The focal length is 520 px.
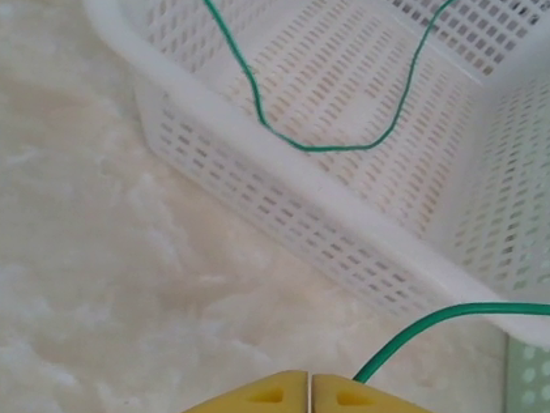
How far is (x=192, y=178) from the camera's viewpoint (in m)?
0.30

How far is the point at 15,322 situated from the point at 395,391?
0.20 metres

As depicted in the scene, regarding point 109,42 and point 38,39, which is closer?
point 109,42

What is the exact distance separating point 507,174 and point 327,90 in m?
0.14

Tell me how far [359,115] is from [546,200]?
147 mm

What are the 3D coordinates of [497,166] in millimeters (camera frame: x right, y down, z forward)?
(164, -29, 369)

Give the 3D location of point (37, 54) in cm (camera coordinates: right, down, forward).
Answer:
(-14.1, -9.0, 31.3)

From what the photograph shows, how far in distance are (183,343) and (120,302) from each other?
0.04 metres

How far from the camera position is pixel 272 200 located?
0.26 metres

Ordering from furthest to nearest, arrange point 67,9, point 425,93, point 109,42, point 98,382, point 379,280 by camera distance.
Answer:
point 425,93 > point 67,9 > point 379,280 > point 98,382 > point 109,42

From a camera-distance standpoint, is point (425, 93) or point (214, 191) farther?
point (425, 93)

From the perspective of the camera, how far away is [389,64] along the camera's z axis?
430 millimetres

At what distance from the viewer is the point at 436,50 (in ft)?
1.52

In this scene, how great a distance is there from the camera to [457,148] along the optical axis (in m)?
0.41

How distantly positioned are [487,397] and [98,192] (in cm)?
25.9

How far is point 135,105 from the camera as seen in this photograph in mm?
320

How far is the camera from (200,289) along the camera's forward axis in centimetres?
27.5

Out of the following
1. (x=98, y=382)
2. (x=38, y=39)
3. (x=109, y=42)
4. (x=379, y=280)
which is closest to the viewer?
(x=109, y=42)

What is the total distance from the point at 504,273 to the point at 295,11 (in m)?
0.27

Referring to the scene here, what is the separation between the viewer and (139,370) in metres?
0.24

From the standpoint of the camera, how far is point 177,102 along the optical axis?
0.20 metres

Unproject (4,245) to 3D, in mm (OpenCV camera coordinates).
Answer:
(-128, 18, 251)
